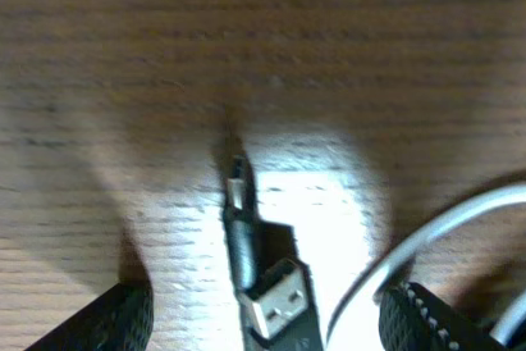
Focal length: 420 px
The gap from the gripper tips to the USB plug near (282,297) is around 0.9 centimetres.
